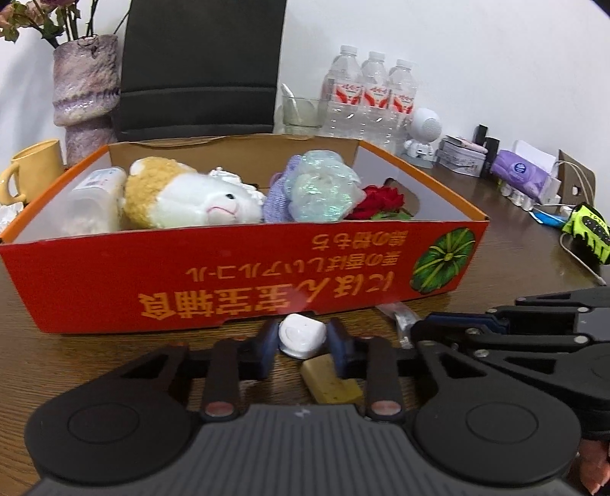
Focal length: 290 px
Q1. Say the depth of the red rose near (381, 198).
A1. About 24.8 centimeters

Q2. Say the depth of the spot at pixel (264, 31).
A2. About 32.4 centimeters

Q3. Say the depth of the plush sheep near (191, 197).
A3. About 19.0 centimeters

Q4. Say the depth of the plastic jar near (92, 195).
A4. About 15.9 centimeters

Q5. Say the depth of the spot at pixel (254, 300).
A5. About 15.5 centimeters

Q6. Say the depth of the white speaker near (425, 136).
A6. About 54.1 centimeters

